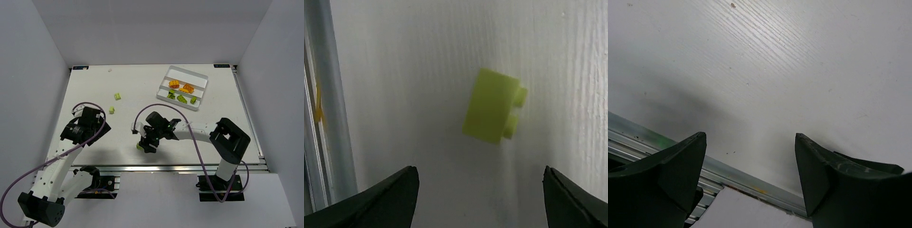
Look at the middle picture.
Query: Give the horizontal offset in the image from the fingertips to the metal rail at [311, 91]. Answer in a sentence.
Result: Laterally, the metal rail at [311, 91] lies away from the gripper tips by 10.8 centimetres left.
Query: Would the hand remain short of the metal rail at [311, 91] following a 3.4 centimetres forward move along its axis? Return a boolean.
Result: True
